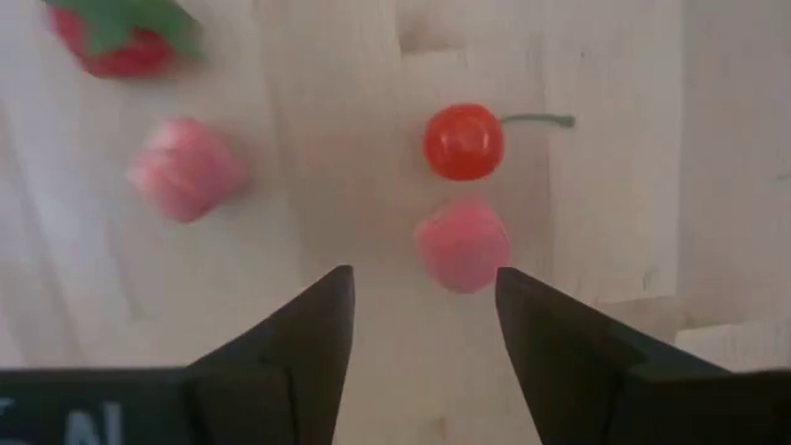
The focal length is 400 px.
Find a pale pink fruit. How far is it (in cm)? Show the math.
Pixel: (462, 236)
Edges: (445, 207), (485, 286)
Apparent size = sqrt((485 - 445)**2 + (286 - 207)**2) = 89 px
True size ~ 3.1 cm
Distance = focal length * true size / apparent size = 400 * 3.1 / 89 = 13.9 cm
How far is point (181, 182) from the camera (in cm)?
12.0
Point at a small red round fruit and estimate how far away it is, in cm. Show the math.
Pixel: (462, 140)
Edges: (424, 142), (503, 142)
Apparent size = 503 - 424 = 79 px
True size ~ 2.4 cm
Distance = focal length * true size / apparent size = 400 * 2.4 / 79 = 12.2 cm
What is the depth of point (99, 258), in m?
0.15
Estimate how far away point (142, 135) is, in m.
0.14
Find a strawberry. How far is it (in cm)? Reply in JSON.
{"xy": [125, 36], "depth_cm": 10.7}
